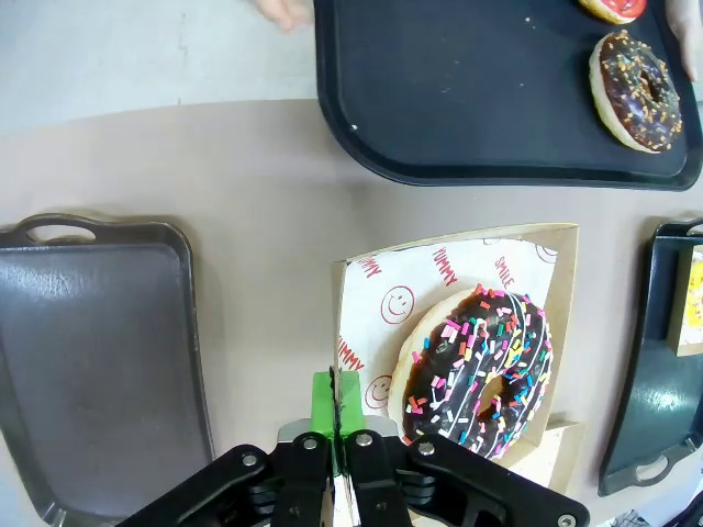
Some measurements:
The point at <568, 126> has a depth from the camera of 350 mm.
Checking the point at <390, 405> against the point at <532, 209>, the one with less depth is the point at <390, 405>.
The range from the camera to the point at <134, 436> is 349 mm.
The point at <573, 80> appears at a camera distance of 342 mm.
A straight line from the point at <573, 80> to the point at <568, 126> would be 56 mm long.
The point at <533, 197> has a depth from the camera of 371 mm.
